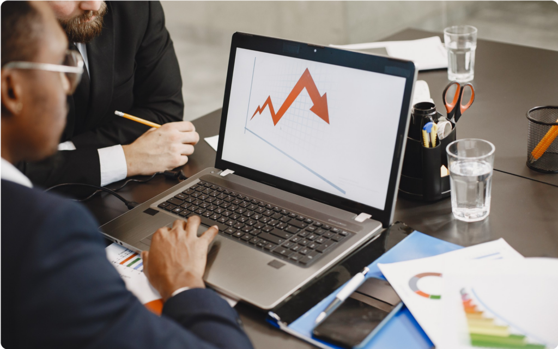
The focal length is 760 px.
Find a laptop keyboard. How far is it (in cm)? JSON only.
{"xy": [258, 224], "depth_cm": 121.5}
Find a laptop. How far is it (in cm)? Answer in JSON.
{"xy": [290, 166], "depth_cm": 129.2}
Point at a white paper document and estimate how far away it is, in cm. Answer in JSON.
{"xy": [431, 279], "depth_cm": 107.5}
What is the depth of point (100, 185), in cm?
142.1
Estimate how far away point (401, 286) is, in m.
1.065
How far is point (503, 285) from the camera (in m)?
1.034
